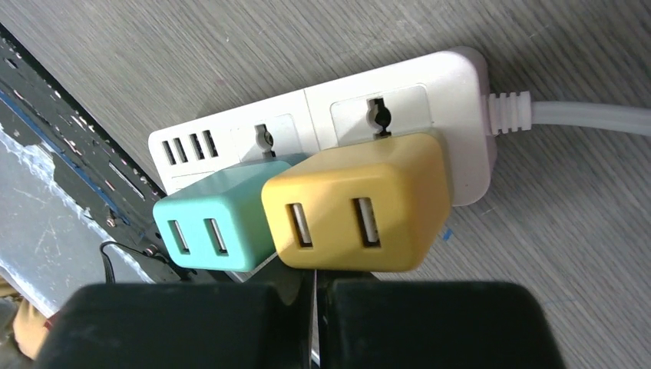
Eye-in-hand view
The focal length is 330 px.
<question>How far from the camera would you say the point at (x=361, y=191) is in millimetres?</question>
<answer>73mm.</answer>
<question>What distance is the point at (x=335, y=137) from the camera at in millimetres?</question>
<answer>118mm.</answer>
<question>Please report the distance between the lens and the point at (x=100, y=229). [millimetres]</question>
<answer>314mm.</answer>
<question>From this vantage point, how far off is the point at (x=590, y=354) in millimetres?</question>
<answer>156mm.</answer>
